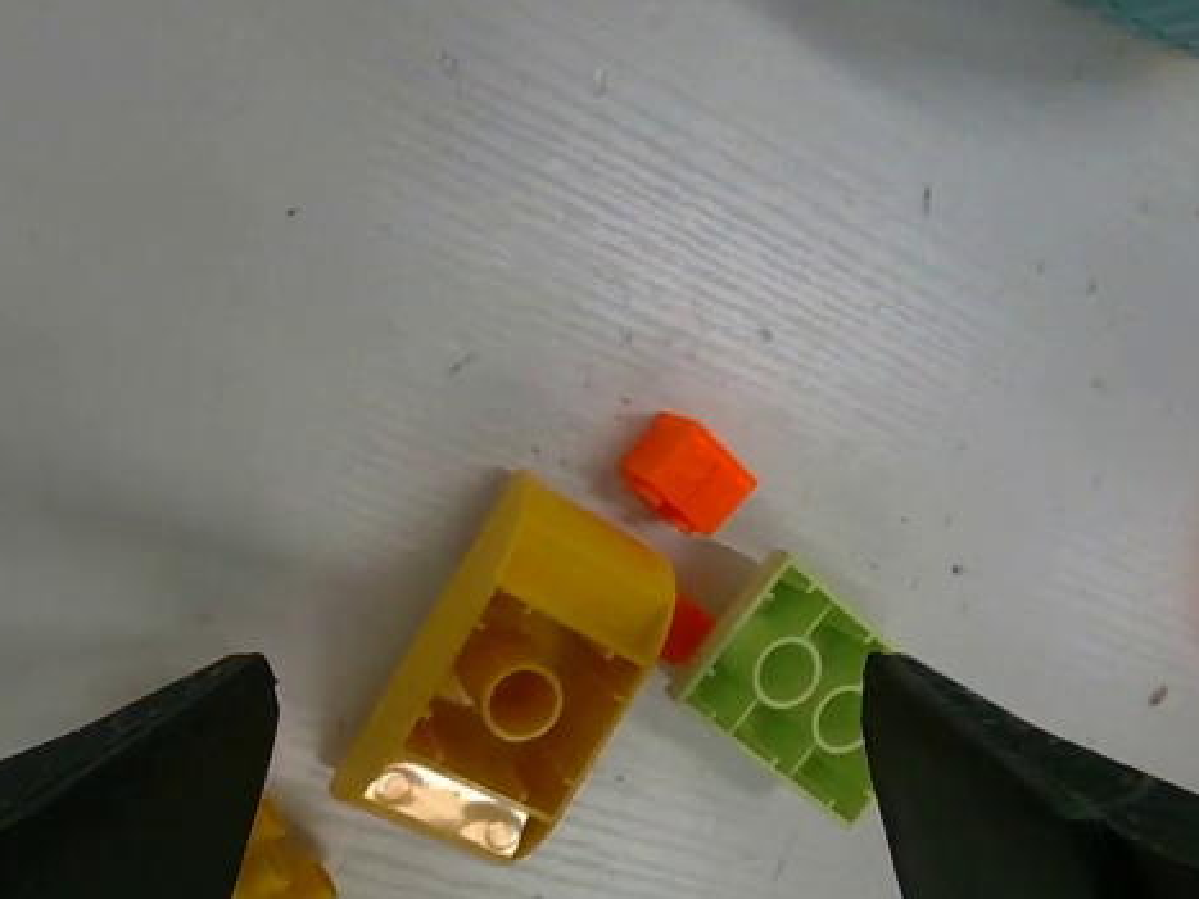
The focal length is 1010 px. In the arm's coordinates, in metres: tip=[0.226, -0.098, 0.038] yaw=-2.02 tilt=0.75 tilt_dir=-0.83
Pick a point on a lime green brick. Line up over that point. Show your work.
Lime green brick: pixel (779, 669)
Where the gripper would land: (541, 655)
Error right in the image ≈ 0.044 m
Error up in the image ≈ -0.008 m
Image right, in the arm's axes = (cos(yaw), sin(yaw)) = (cos(-2.02), sin(-2.02)) = (-0.434, -0.901)
Image up, in the arm's axes = (-sin(yaw), cos(yaw)) = (0.901, -0.434)
Move = error right · image right + error up · image up = 0.044 · (-0.434, -0.901) + (-0.008) · (0.901, -0.434) = (-0.026, -0.036) m
Target = tip + move = (0.226, -0.098) + (-0.026, -0.036) = (0.200, -0.134) m
Length of the move = √((-0.026)² + (-0.036)²) = 0.044 m
Lined up before moving (within 0.02 m)? 0.044 ≥ 0.02, so no
